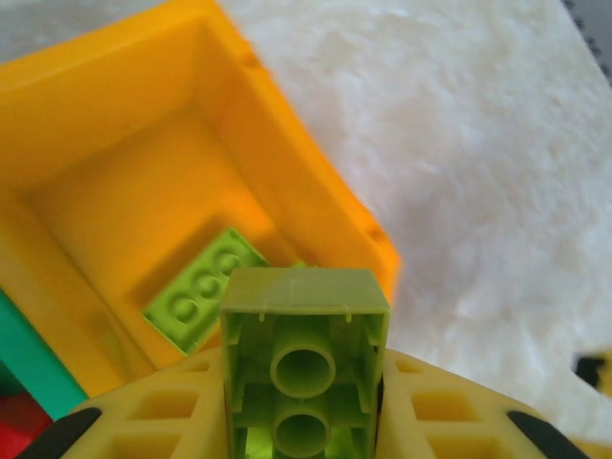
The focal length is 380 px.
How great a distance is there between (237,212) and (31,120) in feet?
0.351

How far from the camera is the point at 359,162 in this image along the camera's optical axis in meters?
0.254

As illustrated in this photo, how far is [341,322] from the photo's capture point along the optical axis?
82 mm

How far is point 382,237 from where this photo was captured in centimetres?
16.3

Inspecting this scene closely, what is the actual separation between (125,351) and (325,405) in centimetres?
10.9

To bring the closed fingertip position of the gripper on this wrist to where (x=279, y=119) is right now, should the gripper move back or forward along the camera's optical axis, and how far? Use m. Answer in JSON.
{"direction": "forward", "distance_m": 0.061}

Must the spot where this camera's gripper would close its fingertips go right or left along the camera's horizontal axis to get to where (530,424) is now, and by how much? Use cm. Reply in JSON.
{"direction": "right", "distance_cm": 3.6}

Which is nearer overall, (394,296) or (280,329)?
(280,329)

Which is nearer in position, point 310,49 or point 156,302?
point 156,302

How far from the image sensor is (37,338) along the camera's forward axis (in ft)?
0.377

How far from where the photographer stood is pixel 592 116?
0.345 m

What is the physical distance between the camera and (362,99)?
10.29 inches

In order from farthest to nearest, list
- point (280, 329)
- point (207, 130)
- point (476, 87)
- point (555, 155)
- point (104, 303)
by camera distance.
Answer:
point (555, 155) > point (476, 87) > point (207, 130) > point (104, 303) > point (280, 329)

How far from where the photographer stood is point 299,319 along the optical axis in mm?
81

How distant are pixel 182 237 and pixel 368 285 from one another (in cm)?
14.8

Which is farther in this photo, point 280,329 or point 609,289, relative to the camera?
point 609,289

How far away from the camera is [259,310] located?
0.237 ft

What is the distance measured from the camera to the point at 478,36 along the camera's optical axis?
0.308 m

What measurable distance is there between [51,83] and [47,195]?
76 mm

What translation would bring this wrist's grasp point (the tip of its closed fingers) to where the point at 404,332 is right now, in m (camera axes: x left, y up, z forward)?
(-0.068, -0.032, 0.155)

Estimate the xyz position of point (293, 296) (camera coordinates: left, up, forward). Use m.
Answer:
(0.001, -0.013, 0.077)

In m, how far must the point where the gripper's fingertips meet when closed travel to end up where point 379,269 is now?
0.082

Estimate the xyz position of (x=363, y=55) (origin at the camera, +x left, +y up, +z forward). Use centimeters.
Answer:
(-4.6, 12.6, 26.6)

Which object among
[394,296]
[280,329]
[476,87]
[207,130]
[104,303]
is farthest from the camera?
[476,87]

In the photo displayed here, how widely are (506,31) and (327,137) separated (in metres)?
0.207

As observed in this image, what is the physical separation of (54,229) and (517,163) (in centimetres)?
32.7

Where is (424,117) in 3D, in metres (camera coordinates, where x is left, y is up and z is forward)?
(-0.092, 0.085, 0.277)
